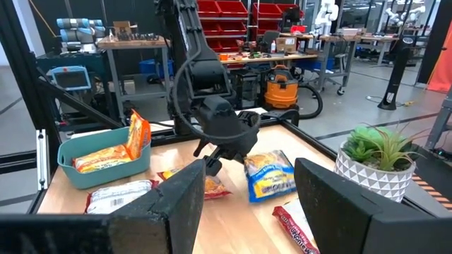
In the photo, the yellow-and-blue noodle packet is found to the right of the gripper.
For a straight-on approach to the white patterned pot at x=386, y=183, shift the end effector 269 mm to the right and 175 mm down.
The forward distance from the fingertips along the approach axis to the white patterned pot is 244 mm.
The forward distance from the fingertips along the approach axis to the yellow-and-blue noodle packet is 361 mm.
